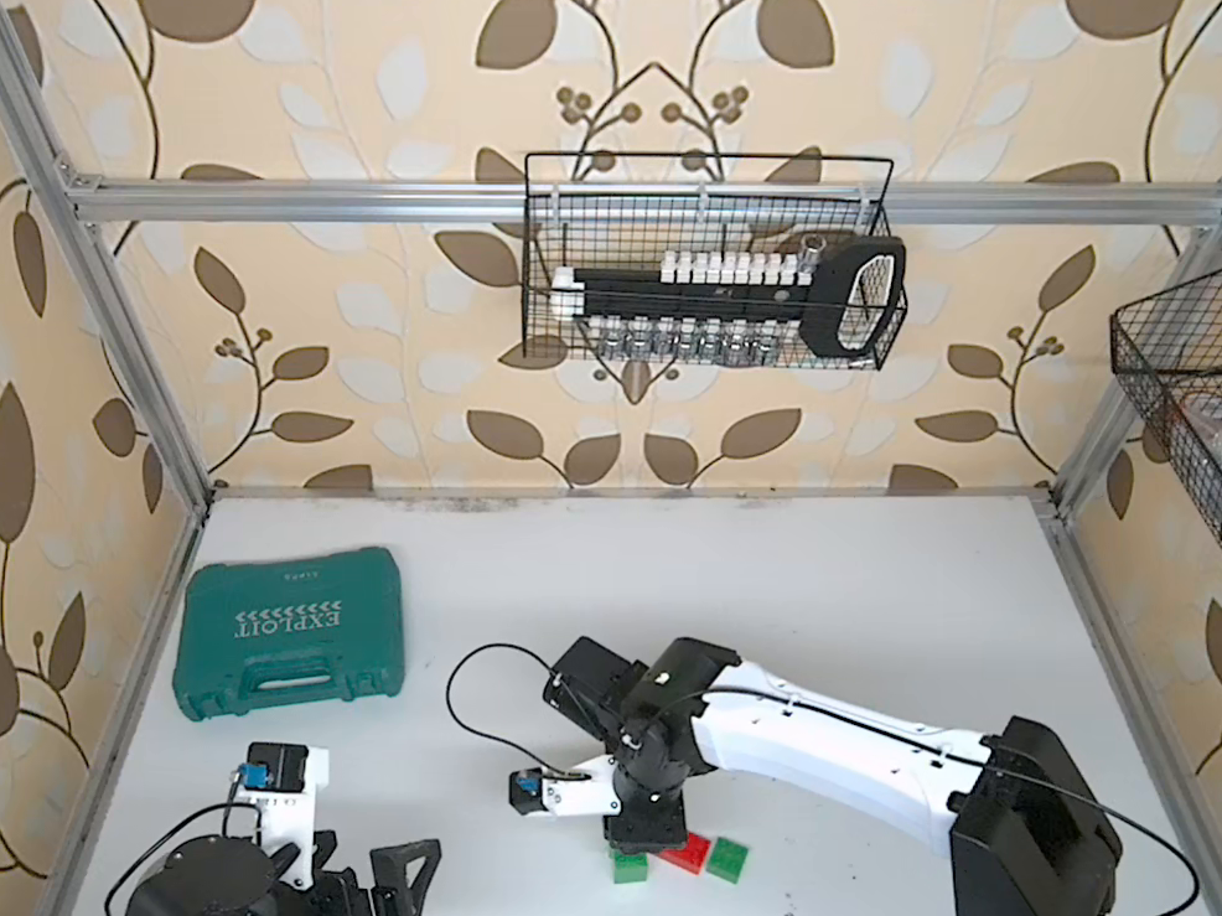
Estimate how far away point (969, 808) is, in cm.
49.0
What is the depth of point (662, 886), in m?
0.899
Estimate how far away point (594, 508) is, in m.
1.224
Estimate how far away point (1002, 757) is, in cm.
51.7
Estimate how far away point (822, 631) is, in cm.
109.4
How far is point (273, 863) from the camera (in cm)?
49.8
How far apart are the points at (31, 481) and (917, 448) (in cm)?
103.9
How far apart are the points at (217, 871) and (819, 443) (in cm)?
94.7
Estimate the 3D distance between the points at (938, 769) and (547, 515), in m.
0.773
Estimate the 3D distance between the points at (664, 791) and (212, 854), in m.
0.354
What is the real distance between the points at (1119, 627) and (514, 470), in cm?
80.3
